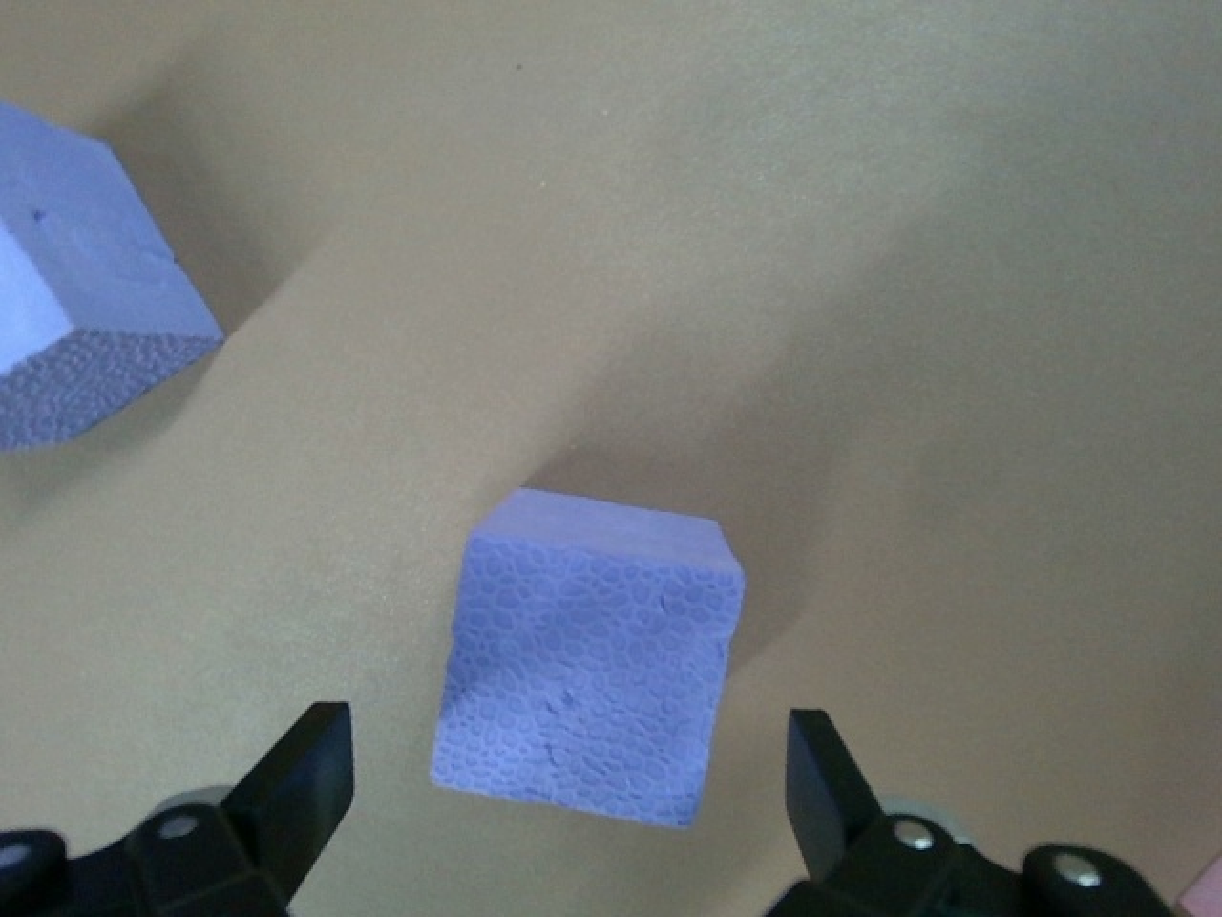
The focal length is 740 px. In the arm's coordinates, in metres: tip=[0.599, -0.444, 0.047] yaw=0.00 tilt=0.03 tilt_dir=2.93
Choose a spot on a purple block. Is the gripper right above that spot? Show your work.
Purple block: at (589, 660)
Spot straight below the gripper: (570, 746)
Offset right in the image ~ 0.005 m
Offset up in the image ~ 0.022 m
Image right, in the arm's axes = (cos(yaw), sin(yaw)) = (cos(0.00), sin(0.00)) = (1.000, 0.000)
Image up, in the arm's axes = (-sin(yaw), cos(yaw)) = (0.000, 1.000)
Move = offset right * image right + offset up * image up = 0.005 * (1.000, 0.000) + 0.022 * (0.000, 1.000) = (0.005, 0.022) m
Target = tip + move = (0.599, -0.444) + (0.005, 0.022) = (0.604, -0.422) m
Distance to move = sqrt(0.005**2 + 0.022**2) = 0.023 m
Lined up (within 0.02 m)? 0.023 >= 0.02, so no
